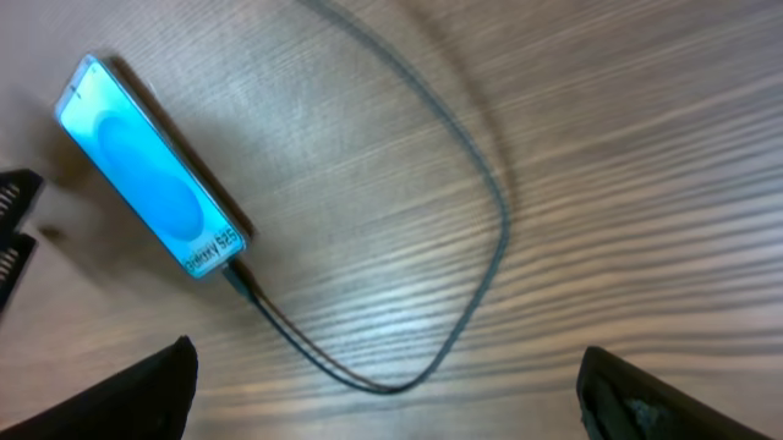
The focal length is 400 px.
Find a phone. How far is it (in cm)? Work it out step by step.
Pixel: (102, 115)
Edges: (72, 78), (223, 263)
Span in the image = sqrt((223 - 72)**2 + (263 - 78)**2) = 239 px
Real span ~ 14.7 cm
Distance = focal length * real span / span in the image = 400 * 14.7 / 239 = 24.6 cm
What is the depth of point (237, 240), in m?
0.257
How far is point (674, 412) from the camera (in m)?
0.064
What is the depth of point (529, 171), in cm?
19.4
